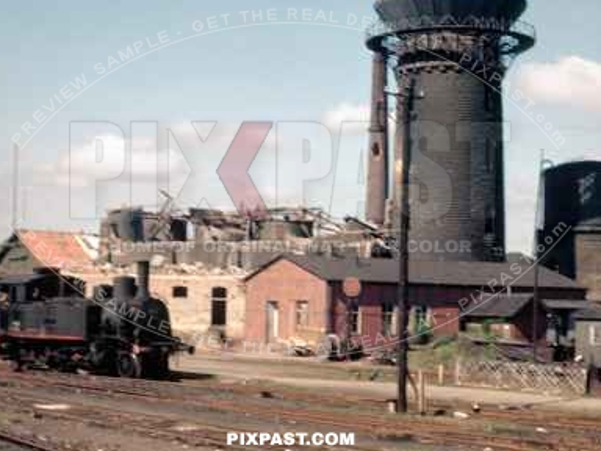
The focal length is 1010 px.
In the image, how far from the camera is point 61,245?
212ft

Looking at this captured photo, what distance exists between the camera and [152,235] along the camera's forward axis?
64.2 meters

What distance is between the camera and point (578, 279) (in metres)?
57.8

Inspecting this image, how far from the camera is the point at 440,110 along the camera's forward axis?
170 feet

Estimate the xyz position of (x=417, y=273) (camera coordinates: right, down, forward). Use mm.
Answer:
(5450, 2229, 47349)

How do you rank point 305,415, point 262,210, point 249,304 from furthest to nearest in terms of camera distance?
1. point 262,210
2. point 249,304
3. point 305,415

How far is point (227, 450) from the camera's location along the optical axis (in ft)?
59.8

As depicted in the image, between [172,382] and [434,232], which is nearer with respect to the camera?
[172,382]

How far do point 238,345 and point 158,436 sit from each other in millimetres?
28482

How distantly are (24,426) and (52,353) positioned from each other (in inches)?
531

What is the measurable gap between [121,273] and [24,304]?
19944 millimetres

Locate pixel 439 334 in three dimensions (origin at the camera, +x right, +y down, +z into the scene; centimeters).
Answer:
(628, 493, 4604)

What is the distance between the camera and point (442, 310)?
153 ft

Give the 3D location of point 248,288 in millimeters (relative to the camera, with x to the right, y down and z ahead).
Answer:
(-2511, 3032, 48280)

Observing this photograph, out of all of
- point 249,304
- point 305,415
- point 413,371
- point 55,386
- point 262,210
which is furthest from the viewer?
point 262,210

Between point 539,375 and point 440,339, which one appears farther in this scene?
point 440,339

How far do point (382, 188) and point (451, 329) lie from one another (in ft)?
45.2

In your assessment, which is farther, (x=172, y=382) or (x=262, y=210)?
(x=262, y=210)

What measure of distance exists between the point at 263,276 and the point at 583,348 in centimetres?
1499

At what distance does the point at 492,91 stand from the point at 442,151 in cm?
424

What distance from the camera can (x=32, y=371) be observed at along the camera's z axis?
34.4 m

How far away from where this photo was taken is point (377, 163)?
57979mm

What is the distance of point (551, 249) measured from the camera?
196 feet
